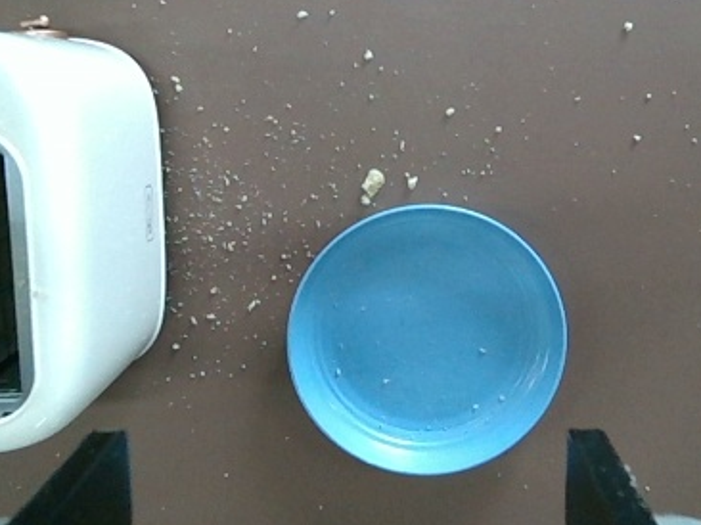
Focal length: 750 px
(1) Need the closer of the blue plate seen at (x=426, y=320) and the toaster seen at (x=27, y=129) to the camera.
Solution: toaster
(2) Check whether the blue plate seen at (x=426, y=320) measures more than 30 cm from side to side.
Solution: nope
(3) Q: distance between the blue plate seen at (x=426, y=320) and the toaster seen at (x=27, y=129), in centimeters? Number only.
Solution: 29.8
